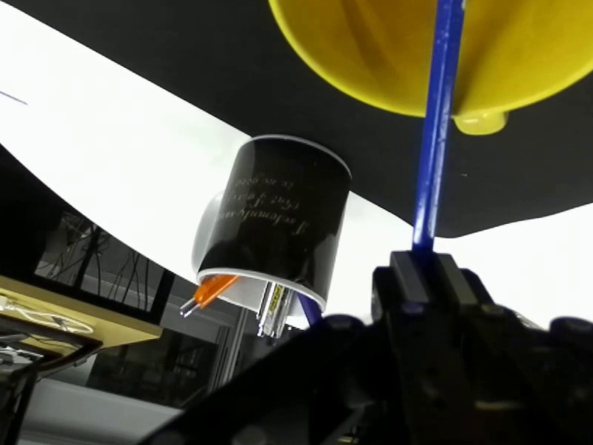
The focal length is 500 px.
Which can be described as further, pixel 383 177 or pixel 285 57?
pixel 383 177

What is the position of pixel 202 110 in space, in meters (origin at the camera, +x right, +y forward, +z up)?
(-0.061, 0.336, 0.074)

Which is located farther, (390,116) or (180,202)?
(180,202)

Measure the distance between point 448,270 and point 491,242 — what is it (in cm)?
30.0

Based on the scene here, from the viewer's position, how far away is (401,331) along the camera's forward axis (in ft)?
0.37

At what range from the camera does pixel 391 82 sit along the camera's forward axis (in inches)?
6.43

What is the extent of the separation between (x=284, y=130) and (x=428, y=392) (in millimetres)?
265

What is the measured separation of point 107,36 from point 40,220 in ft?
4.98

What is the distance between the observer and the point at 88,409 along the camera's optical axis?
381.9cm

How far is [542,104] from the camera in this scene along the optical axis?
0.26m

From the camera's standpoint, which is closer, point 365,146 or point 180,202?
point 365,146

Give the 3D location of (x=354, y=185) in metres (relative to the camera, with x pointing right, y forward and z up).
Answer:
(0.044, 0.380, 0.028)

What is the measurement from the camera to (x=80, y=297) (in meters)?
1.15

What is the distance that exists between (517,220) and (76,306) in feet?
3.33

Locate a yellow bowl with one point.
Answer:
[515, 40]

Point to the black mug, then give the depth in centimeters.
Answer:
(280, 209), 31.6 centimeters

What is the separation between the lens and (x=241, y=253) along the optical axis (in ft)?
1.00

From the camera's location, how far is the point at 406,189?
0.37 metres

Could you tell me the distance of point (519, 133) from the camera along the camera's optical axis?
0.29 meters
